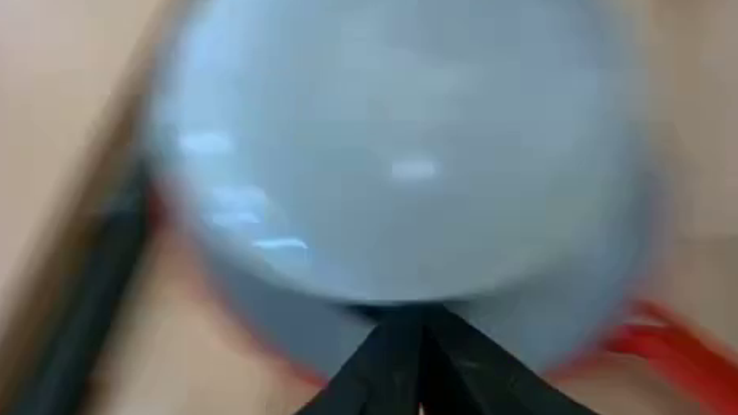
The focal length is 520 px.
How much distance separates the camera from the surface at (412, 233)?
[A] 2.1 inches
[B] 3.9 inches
B
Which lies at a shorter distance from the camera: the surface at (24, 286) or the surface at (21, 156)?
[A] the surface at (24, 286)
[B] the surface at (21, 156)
A
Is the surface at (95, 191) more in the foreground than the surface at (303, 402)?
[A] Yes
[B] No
B
